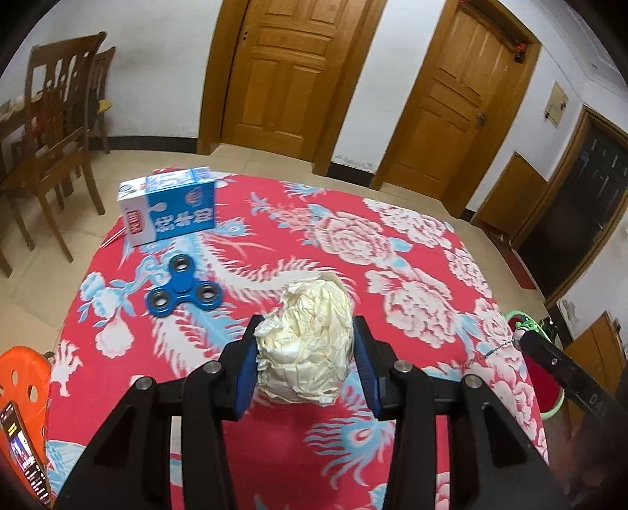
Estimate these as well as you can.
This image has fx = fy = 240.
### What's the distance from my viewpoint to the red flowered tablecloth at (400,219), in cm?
40.2

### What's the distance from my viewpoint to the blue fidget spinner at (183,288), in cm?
19.0

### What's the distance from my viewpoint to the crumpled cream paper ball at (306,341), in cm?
9.9

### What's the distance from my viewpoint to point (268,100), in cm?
150.0

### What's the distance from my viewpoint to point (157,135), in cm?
138.9

